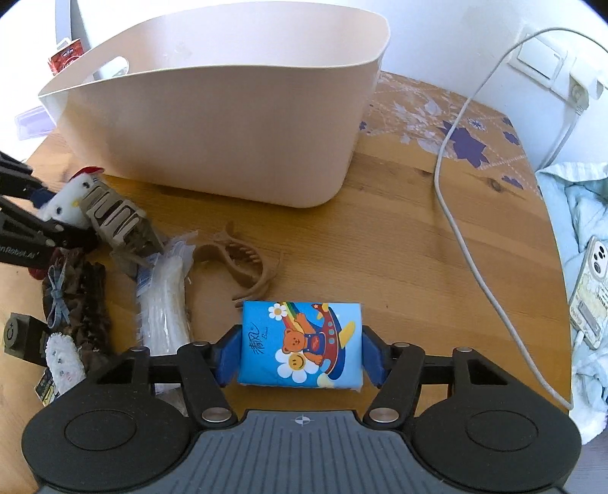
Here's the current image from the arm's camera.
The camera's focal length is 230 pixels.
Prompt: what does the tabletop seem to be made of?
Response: it looks like it's made of wood.

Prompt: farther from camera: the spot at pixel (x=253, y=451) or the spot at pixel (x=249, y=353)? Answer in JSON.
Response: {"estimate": "spot at pixel (x=249, y=353)"}

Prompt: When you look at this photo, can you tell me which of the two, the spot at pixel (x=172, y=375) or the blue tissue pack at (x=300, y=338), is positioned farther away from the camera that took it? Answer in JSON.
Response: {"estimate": "blue tissue pack at (x=300, y=338)"}

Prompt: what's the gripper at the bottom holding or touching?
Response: a small blue pack with a cartoon bear

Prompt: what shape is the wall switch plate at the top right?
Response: roughly square

